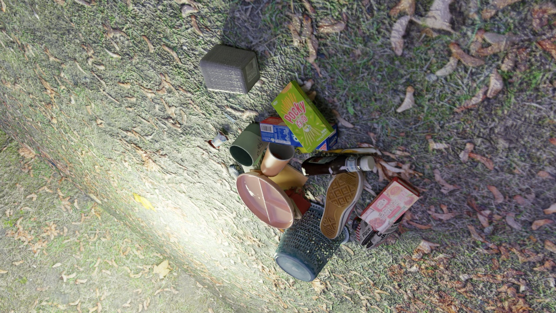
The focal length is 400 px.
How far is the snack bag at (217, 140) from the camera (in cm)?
129.9
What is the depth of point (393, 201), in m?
1.022
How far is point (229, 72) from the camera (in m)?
0.929
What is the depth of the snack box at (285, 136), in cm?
102.7
